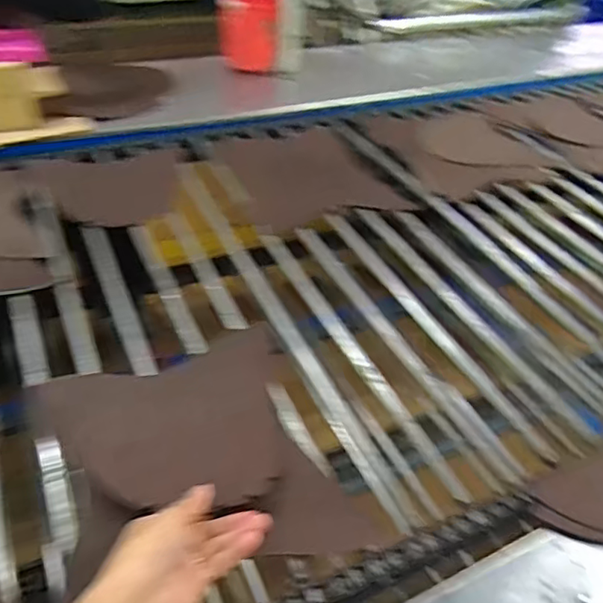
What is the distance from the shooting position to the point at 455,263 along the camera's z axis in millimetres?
854

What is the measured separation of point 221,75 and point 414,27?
620mm

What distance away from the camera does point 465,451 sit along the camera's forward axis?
2.024 ft

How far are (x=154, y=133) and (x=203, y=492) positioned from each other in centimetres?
75.3

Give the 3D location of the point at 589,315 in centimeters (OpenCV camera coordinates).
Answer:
(38.1, 1.8, 77.3)

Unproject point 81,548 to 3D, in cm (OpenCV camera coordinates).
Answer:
(-18.5, 20.8, 49.3)

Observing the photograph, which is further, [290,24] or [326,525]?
[290,24]

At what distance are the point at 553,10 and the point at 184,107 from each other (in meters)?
1.168

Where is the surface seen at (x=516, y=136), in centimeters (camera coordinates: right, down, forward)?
(43.2, -33.3, 118.1)

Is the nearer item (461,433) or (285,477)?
(285,477)

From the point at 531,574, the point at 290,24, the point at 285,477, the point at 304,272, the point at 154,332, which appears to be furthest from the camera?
the point at 290,24

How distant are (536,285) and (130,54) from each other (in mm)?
2305

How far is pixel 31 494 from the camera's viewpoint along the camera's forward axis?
527mm

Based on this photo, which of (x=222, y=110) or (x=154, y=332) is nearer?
(x=154, y=332)

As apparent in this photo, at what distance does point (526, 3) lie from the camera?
169.5 cm

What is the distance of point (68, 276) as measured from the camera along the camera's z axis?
0.752m

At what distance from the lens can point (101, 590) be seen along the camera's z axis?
36.0 cm

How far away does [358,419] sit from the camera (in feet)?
2.067

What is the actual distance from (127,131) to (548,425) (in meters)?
0.824

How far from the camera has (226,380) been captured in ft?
2.132

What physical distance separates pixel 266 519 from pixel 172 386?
0.733 feet

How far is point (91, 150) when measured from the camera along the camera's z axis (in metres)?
0.983

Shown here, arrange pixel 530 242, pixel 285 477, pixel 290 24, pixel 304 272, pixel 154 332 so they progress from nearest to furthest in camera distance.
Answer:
pixel 285 477 → pixel 154 332 → pixel 304 272 → pixel 530 242 → pixel 290 24
